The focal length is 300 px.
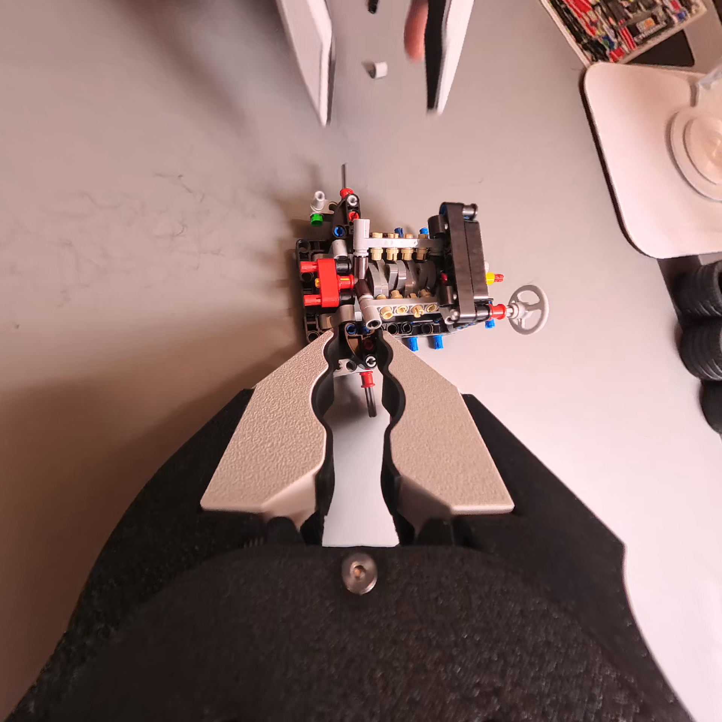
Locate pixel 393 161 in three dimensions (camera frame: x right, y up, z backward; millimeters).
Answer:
(21, 127, -192)

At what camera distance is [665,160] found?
24.9 cm

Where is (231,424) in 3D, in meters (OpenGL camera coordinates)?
(-0.035, -0.017, -0.083)

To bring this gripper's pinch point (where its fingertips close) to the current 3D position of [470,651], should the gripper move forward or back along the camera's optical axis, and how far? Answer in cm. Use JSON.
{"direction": "back", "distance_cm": 11.1}

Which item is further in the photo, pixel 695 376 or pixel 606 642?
pixel 695 376

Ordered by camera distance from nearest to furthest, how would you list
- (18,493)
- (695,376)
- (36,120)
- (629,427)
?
1. (18,493)
2. (36,120)
3. (629,427)
4. (695,376)

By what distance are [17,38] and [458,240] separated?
23.8 cm

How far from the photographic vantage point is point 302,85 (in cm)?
18.4

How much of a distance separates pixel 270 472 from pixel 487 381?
153 millimetres

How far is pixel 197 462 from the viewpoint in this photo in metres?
0.072

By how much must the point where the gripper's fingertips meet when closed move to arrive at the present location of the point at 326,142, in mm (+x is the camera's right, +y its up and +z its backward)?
(-21, 117, -30)

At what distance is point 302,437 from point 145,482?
0.349 ft

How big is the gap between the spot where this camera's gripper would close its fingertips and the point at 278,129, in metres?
0.132

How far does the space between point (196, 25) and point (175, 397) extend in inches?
8.31

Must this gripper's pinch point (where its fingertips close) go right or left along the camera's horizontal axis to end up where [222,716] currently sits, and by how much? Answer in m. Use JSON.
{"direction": "left", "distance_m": 0.017}

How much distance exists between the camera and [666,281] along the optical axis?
0.235m

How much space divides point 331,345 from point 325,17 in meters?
0.117

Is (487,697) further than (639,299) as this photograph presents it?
No

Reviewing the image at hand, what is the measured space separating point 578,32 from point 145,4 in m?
0.320

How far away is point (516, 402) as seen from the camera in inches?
7.43

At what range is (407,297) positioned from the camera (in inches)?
5.98

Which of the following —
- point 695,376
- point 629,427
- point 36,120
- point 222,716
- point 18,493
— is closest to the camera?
point 222,716

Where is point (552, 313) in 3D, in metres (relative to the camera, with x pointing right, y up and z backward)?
(0.130, 0.032, -0.205)

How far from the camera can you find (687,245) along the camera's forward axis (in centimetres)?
24.1

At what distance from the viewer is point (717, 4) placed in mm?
421

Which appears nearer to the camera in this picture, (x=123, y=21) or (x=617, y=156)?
(x=123, y=21)

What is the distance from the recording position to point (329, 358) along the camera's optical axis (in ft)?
0.381
